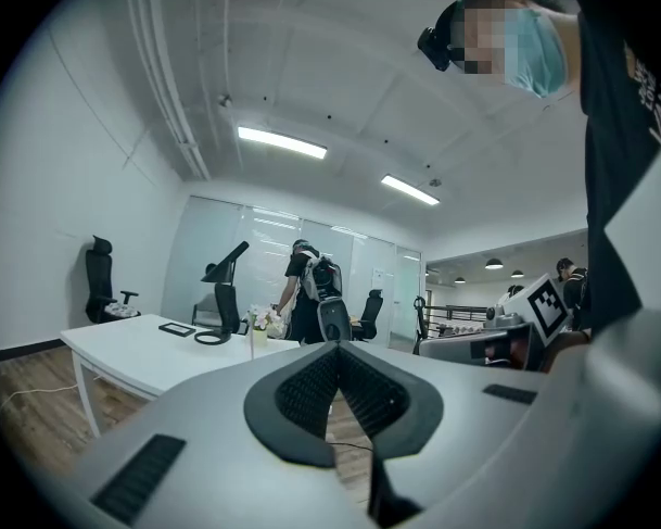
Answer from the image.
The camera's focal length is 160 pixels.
> what's the real distance the spot at pixel (223, 191) to the spot at pixel (457, 148)
A: 14.3 feet B: 21.5 feet
A
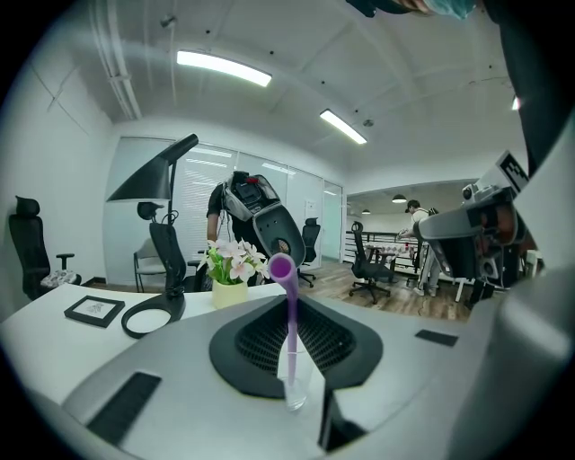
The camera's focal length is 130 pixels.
> what's the real distance the spot at pixel (202, 273) to the spot at pixel (276, 217)
A: 1.2 feet B: 2.3 feet
B
